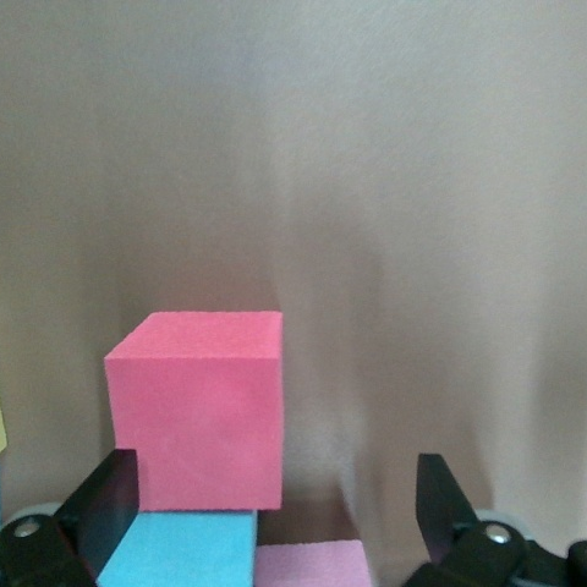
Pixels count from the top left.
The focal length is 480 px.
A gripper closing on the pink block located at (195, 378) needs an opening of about 57 millimetres.
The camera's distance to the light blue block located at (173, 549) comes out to 170 millimetres.
